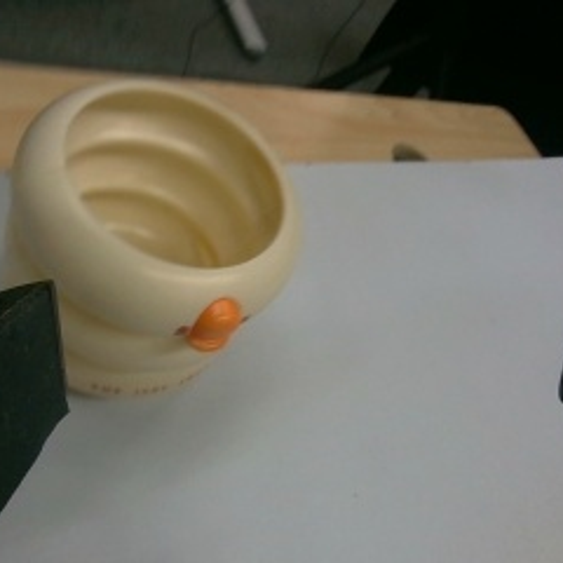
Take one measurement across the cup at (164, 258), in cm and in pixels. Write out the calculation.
Actual size ≈ 9.5 cm
Edges: (70, 95), (217, 349)
Size in pixels = √((217 - 70)² + (349 - 95)²) = 293 px
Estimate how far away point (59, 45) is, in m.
1.201
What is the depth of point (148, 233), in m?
0.216
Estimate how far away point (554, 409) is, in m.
0.359
